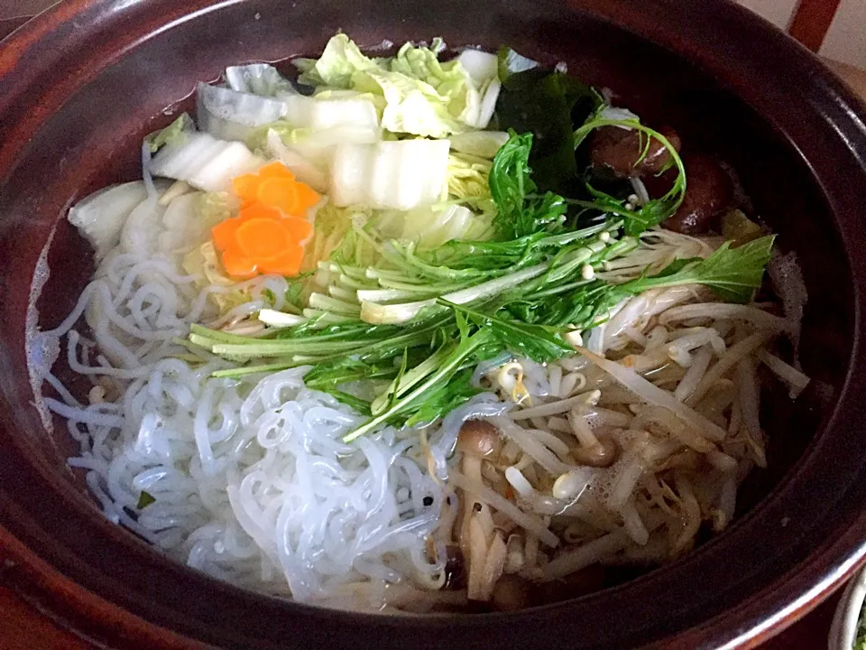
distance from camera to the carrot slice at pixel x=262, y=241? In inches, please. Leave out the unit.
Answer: 13.4
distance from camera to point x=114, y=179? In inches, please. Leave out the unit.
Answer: 13.8
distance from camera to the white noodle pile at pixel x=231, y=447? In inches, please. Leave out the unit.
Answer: 12.5
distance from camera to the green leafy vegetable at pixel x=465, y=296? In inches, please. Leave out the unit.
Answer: 12.6
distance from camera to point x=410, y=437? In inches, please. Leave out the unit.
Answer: 12.6
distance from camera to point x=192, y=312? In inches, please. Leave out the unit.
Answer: 13.4
